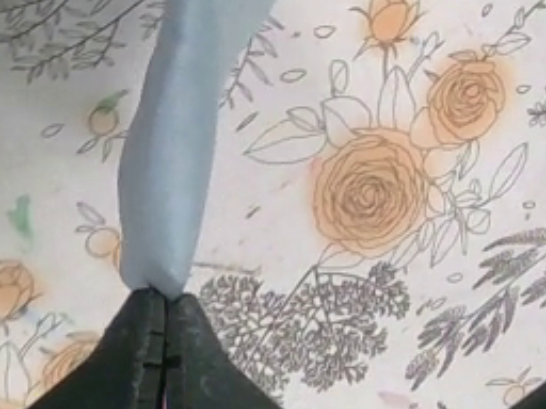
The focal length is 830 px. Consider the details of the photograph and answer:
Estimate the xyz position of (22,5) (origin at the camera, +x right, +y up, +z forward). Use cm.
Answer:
(-6.6, 5.3, 21.4)

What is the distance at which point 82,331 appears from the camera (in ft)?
0.82

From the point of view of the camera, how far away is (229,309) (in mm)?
265

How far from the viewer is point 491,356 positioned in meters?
0.31

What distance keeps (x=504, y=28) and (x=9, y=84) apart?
0.15 m

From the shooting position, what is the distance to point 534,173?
0.945 feet

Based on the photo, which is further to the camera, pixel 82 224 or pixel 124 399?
pixel 82 224

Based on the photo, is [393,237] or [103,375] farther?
[393,237]

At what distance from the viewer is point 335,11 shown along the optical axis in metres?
0.25

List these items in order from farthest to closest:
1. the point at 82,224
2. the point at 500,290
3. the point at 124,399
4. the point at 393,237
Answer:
the point at 500,290
the point at 393,237
the point at 82,224
the point at 124,399

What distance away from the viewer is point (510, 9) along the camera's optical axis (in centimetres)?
26.5

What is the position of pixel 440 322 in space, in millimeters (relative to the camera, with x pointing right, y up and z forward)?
(57, -41, 294)

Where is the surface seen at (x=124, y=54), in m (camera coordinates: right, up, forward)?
(-0.041, 0.042, 0.228)

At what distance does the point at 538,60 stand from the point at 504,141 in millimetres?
27

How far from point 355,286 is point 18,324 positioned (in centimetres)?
10.9

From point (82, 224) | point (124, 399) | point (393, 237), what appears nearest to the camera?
point (124, 399)

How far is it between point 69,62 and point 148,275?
10.2 cm

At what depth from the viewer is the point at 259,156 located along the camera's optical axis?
252 millimetres

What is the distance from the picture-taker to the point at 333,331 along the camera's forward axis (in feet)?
0.92

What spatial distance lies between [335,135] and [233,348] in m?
0.08

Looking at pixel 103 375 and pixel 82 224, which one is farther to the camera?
pixel 82 224

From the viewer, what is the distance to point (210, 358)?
107 millimetres

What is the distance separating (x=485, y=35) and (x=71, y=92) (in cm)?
12.9
